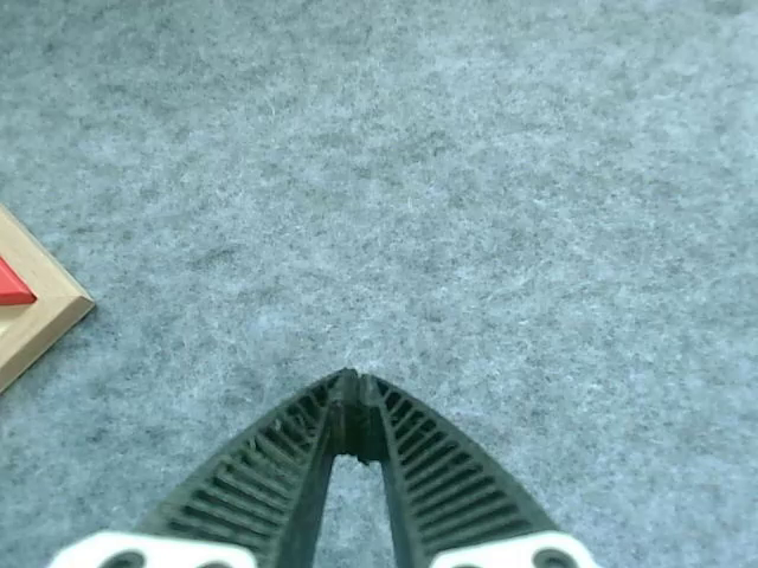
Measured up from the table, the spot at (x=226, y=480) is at 6.2 centimeters.
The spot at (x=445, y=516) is 6.3 centimeters above the table.
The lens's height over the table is 15.4 centimeters.
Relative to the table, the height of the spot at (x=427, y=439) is 4.9 centimeters.
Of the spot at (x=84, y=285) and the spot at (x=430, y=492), the spot at (x=84, y=285) is lower.
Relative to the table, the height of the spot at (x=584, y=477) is 0.0 centimeters.
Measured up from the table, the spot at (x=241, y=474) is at 6.0 centimeters.
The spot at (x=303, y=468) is 5.6 centimeters above the table.
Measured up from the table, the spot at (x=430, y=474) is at 5.6 centimeters.
